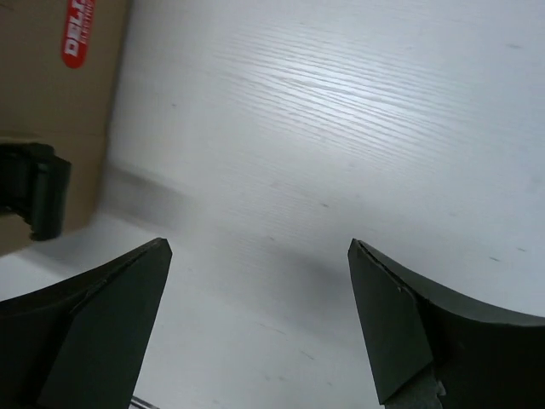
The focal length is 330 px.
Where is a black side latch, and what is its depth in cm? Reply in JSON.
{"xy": [35, 176], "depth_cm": 20.3}
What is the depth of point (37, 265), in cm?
40.4
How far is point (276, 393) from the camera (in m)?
0.355
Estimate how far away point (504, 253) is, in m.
0.282
